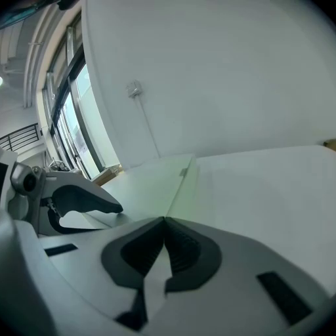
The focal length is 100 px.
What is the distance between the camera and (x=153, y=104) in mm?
504

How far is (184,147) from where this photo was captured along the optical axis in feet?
1.798

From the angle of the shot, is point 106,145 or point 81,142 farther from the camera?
point 81,142

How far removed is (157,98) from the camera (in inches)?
18.94

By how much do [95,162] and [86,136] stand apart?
45.4cm

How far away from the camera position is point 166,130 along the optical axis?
1.789 ft

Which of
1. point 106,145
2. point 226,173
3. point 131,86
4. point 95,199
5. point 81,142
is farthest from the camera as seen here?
point 81,142

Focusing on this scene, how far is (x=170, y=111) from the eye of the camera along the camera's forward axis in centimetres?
49.1

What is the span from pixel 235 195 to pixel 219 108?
0.413m

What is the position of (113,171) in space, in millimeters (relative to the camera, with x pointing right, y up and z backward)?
(-478, -37, -799)

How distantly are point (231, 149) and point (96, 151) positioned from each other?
179.9cm

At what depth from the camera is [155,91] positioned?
46.6cm

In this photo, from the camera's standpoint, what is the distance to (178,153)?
57.8 cm

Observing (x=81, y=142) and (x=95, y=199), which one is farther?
(x=81, y=142)

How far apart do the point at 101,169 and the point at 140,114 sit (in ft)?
4.596

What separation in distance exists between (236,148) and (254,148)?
0.325 ft

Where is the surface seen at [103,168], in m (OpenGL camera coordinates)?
(-1.112, -0.004, -1.504)

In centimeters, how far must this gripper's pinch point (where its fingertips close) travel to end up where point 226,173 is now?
26.9

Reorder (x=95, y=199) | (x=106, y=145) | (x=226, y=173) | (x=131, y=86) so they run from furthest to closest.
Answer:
(x=106, y=145), (x=131, y=86), (x=226, y=173), (x=95, y=199)

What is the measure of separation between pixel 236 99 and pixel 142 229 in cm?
57.5

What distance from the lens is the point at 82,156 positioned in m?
1.638

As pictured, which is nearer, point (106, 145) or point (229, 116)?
point (229, 116)

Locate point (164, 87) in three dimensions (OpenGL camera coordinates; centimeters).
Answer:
(-1.7, 43.2, -44.1)

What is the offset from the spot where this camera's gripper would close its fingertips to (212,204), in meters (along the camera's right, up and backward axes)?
(0.110, -0.028, -0.099)

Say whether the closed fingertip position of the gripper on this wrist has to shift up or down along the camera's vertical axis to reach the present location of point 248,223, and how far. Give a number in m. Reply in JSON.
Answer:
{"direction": "down", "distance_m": 0.044}

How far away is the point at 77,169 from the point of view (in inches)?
27.77

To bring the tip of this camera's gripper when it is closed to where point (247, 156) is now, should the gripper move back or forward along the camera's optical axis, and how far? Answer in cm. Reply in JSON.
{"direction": "forward", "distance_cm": 21.8}
